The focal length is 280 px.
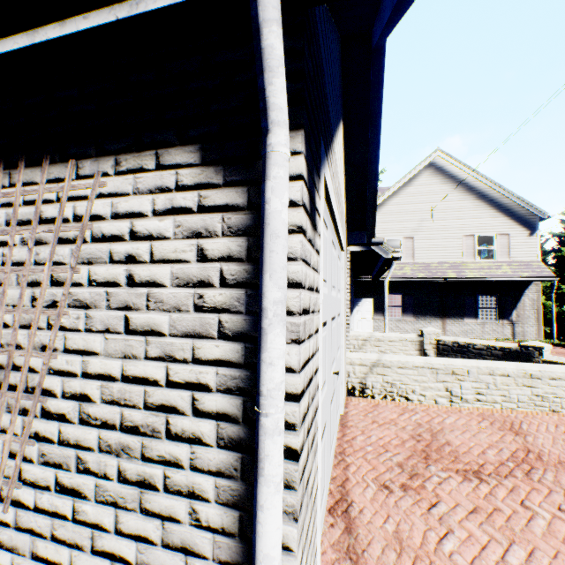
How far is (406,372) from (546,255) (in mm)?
30772

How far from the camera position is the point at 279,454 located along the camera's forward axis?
3.47ft

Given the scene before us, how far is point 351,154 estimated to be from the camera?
5.07m

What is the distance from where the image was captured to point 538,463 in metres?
3.83

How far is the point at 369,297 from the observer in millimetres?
17828

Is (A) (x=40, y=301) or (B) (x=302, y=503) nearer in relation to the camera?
(B) (x=302, y=503)

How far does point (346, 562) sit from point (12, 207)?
354 centimetres

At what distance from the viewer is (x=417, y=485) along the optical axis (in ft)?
11.5

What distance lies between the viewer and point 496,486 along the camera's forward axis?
3.44 metres

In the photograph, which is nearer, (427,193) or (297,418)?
(297,418)

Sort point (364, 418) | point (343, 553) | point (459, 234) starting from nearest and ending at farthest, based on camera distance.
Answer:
point (343, 553), point (364, 418), point (459, 234)

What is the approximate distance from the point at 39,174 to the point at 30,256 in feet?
1.59

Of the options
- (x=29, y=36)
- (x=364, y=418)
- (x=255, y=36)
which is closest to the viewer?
(x=255, y=36)

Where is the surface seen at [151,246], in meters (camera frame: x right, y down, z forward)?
(-0.65, -0.18, 1.40)

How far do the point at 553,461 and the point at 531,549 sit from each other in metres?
1.79

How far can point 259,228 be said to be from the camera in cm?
126

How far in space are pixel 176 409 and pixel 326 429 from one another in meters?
1.83

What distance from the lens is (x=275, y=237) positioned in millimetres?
1100

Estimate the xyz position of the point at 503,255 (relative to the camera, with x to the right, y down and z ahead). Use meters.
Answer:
(12.61, -1.54, 16.11)

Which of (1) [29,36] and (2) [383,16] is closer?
(1) [29,36]

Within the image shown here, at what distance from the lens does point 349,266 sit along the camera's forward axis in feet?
27.9

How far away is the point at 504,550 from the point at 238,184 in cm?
400

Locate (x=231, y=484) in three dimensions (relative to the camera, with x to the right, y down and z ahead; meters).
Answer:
(-0.22, 0.86, 1.21)
